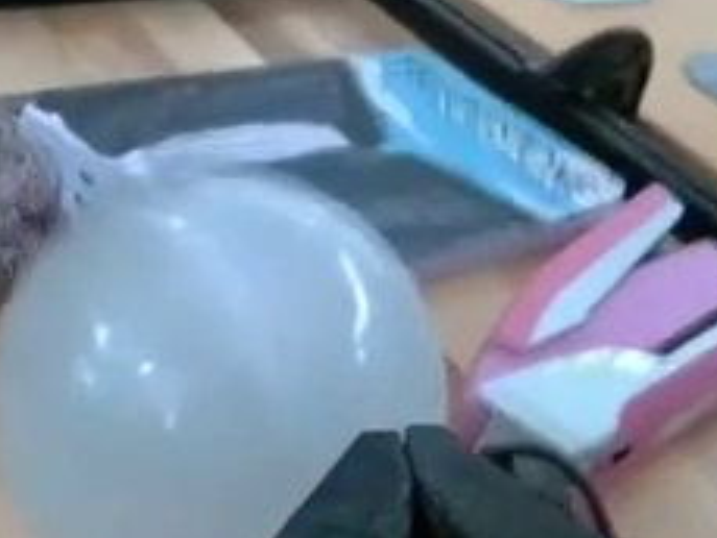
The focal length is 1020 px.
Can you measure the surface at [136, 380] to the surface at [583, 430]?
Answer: Close to 17.8 centimeters.
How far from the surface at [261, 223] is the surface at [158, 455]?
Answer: About 3.3 centimeters.
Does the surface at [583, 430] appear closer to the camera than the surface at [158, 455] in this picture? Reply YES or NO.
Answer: NO
